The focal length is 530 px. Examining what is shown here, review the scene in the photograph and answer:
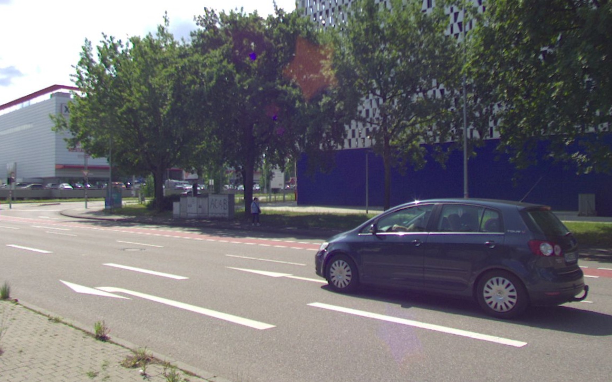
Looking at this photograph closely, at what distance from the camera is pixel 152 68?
38.1m

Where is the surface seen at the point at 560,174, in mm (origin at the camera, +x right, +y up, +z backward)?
(15929, 1032, -33462)

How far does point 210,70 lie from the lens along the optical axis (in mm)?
26671

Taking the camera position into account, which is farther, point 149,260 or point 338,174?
point 338,174

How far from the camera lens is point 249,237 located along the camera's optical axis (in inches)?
866

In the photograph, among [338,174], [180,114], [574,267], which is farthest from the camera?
[338,174]

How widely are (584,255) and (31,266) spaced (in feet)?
32.8

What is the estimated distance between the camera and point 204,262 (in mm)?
12571

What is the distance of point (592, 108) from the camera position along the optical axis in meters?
18.6

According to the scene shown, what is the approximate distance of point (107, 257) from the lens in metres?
13.2

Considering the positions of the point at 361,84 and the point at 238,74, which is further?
the point at 238,74

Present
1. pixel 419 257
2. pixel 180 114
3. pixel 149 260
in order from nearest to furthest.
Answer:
1. pixel 419 257
2. pixel 149 260
3. pixel 180 114

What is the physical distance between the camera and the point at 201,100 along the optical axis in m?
26.6

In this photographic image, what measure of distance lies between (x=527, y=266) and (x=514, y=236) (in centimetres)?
42

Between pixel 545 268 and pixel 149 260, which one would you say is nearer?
pixel 545 268

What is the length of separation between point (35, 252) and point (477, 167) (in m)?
30.4

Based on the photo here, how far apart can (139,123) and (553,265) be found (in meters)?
35.0

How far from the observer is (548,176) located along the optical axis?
33.9 metres

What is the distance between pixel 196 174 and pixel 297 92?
3945 cm

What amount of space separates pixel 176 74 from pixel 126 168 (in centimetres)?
2455

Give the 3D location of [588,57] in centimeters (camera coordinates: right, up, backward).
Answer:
(743, 344, -1397)

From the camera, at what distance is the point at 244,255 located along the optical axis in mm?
14379

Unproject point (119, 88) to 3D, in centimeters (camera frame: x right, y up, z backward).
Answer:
(-1338, 710, -3703)
